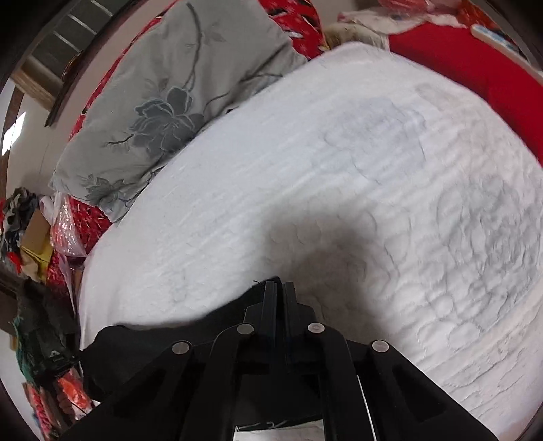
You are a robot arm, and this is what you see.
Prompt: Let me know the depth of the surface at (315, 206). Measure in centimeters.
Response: 16.2 cm

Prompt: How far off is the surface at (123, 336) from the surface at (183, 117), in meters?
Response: 0.388 m

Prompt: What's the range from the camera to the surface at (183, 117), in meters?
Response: 0.321 m

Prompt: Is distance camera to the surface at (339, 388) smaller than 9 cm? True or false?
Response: True

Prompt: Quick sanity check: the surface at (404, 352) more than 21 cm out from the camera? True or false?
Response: False

